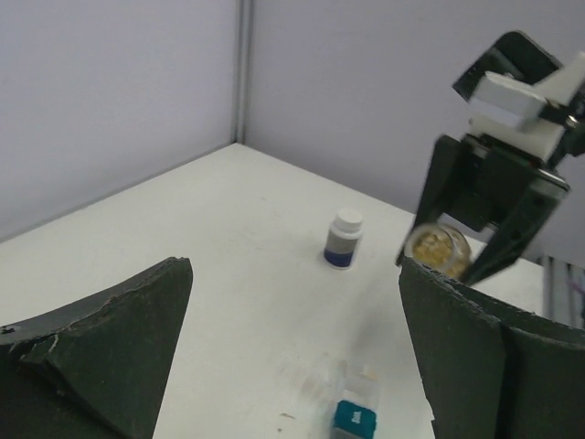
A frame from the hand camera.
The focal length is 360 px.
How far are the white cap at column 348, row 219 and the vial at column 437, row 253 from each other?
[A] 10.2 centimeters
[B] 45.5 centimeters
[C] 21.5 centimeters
[C] 21.5 centimeters
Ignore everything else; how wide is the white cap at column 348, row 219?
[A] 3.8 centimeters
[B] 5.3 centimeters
[A] 3.8 centimeters
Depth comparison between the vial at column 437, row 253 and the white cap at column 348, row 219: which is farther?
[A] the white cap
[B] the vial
[A] the white cap
